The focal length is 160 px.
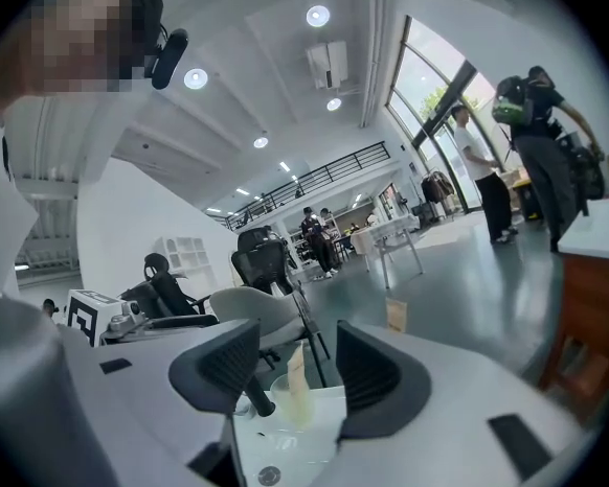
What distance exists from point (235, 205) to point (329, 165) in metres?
5.344

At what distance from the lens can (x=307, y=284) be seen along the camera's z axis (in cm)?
383.7

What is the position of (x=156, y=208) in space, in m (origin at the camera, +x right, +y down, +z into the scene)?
(-2.770, -0.673, 2.241)

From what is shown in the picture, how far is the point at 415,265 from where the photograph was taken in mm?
2011

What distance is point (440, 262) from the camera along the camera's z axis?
1695 mm

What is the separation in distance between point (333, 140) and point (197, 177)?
6.452 meters

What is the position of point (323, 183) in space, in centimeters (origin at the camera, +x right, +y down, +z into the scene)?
(79.7, -244.5, 617.3)

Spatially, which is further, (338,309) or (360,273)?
(360,273)

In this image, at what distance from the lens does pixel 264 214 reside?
21.433 ft

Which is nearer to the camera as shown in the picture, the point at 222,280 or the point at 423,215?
the point at 222,280

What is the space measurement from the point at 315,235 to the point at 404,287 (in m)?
2.441

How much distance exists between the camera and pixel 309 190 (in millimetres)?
6383

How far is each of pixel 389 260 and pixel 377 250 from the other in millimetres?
1398

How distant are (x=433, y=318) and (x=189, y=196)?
31.157 feet

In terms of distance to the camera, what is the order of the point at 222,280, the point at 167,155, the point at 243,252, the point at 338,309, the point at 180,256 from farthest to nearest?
the point at 167,155 > the point at 222,280 > the point at 180,256 > the point at 338,309 > the point at 243,252

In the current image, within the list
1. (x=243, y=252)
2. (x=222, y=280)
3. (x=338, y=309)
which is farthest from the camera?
(x=222, y=280)

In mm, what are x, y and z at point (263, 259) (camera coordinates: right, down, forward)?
(-367, 144, 1367)

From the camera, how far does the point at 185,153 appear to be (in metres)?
4.673

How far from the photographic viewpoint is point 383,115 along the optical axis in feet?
14.328

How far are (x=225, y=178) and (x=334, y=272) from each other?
665.9 centimetres

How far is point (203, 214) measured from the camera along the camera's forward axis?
3.644 m

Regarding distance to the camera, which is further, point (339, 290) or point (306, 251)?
point (306, 251)

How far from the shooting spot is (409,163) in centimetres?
450.3
